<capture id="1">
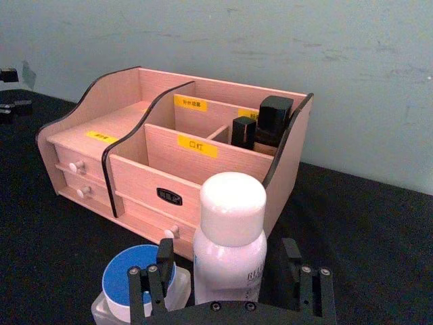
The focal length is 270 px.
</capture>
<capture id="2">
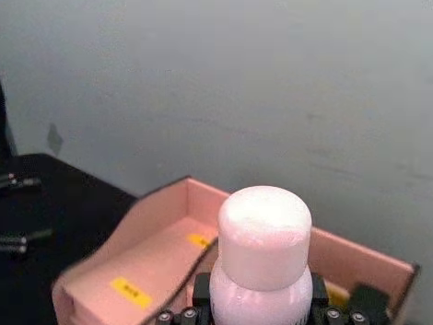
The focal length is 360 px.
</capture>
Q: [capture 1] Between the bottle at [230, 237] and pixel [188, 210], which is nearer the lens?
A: bottle at [230, 237]
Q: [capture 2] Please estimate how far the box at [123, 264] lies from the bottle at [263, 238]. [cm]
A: 30.3
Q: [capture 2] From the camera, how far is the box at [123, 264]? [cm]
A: 38.4
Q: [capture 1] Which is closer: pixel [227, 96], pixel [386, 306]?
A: pixel [386, 306]
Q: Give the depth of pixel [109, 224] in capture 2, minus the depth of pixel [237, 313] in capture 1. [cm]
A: 51.3
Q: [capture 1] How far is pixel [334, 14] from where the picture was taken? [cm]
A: 34.8
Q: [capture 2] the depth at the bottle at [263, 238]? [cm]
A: 11.6
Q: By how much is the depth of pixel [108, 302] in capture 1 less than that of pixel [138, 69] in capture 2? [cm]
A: 40.4
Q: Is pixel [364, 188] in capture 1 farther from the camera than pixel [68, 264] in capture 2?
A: no
